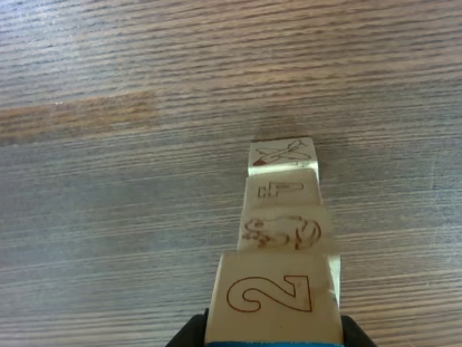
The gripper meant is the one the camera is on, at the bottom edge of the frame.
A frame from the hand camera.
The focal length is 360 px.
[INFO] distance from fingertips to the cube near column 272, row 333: 2.0 cm
